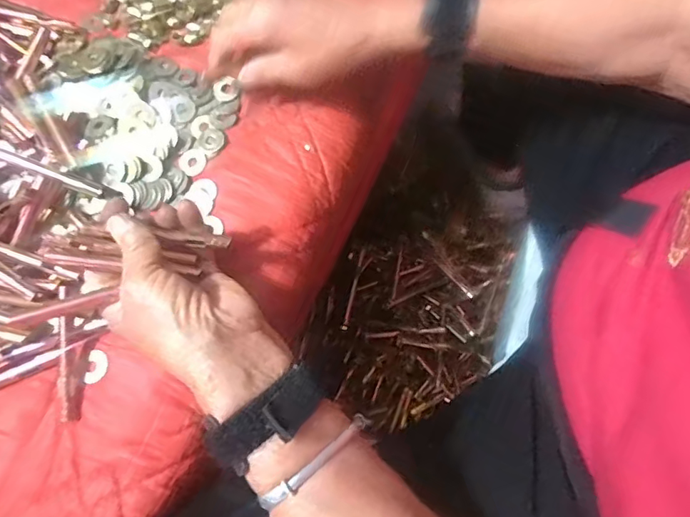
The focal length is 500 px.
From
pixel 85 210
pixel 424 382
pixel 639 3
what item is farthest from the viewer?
pixel 424 382

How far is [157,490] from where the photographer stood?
0.345m

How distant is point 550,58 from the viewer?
330 mm

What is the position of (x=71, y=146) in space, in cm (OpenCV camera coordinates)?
(-20.6, -8.6, 38.9)

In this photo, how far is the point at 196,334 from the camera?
275 millimetres

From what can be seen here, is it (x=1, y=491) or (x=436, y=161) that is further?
(x=436, y=161)

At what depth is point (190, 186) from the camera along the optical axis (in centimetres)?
40.0

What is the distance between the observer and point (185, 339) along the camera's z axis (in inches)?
10.80

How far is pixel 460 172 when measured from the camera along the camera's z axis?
78.0 centimetres

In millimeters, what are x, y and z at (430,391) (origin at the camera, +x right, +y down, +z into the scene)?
(115, 176, 683)

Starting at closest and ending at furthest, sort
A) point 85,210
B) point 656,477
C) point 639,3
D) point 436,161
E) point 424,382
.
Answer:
point 656,477, point 639,3, point 85,210, point 424,382, point 436,161

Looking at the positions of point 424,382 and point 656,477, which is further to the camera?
point 424,382

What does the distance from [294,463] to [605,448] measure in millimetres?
178

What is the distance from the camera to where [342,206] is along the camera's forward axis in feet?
1.374

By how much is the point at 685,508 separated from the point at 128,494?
31.6 cm

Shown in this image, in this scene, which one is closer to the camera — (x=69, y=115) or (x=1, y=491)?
(x=1, y=491)

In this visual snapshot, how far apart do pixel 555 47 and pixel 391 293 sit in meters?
0.414

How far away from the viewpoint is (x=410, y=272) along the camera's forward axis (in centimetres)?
69.0

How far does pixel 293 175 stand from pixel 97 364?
19.2 centimetres

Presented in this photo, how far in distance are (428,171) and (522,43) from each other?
1.529ft

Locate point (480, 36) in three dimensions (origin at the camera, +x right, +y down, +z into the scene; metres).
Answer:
(0.091, -0.150, 0.325)

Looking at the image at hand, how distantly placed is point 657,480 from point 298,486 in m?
0.178

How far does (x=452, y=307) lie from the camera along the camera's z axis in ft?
2.228
